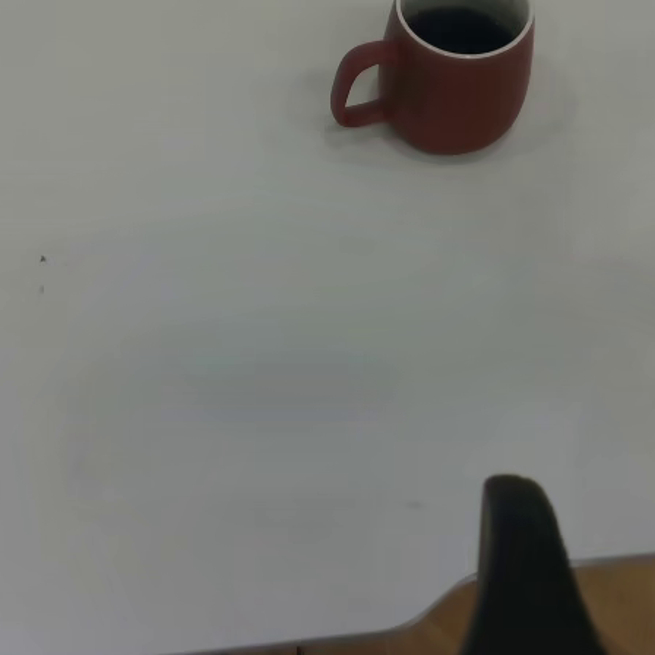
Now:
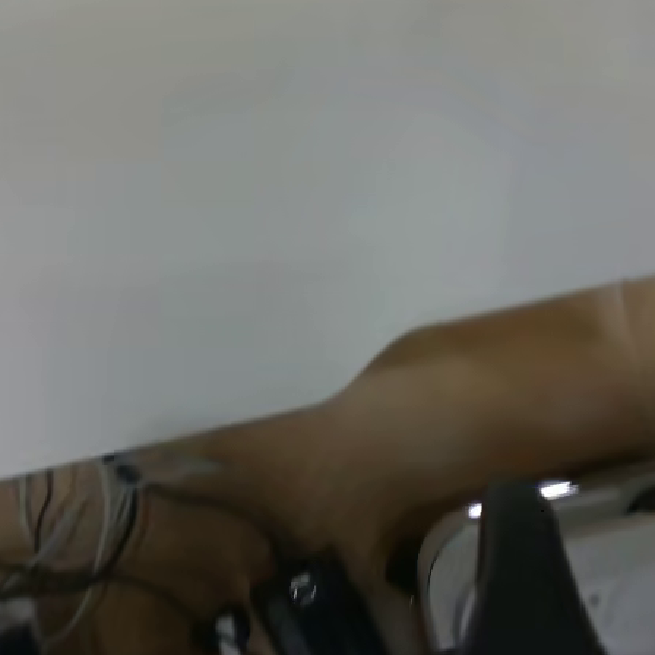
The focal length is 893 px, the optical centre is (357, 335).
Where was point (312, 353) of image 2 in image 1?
[390, 579]
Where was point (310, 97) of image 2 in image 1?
[413, 355]
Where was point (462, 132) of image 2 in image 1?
[544, 397]
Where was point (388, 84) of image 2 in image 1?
[480, 351]
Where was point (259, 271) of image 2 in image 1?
[350, 496]
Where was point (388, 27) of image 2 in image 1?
[484, 308]
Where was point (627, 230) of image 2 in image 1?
out of view
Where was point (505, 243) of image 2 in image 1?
[581, 498]
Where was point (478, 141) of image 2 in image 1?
[559, 406]
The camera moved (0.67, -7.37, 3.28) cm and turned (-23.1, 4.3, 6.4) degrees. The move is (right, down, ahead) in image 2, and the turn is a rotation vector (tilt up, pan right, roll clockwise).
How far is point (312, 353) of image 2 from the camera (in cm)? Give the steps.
In image 1: (390, 579)
Lens distortion: small
Corrected for the turn = (390, 579) rotated by (23.1, -4.3, -6.4) degrees = (328, 212)
Parallax in y = 212 − 353 = -141 px
Pixels from centre = 212 − 335 = -123 px
Depth = (focal length × move down − pixels from centre × move ahead) / parallax = (893 × (-7.37) − (-123) × 3.28) / (-141) = (-6581.41 − (-403.44)) / (-141) = -6177.97 / (-141) = 43.8 cm
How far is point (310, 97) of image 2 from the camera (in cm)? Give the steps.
In image 1: (413, 355)
Lens distortion: small
Corrected for the turn = (413, 355) rotated by (23.1, -4.3, -6.4) degrees = (327, -25)
Parallax in y = -25 − 97 = -122 px
Pixels from centre = -25 − 335 = -360 px
Depth = (focal length × move down − pixels from centre × move ahead) / parallax = (893 × (-7.37) − (-360) × 3.28) / (-122) = (-6581.41 − (-1180.8)) / (-122) = -5400.61 / (-122) = 44.3 cm
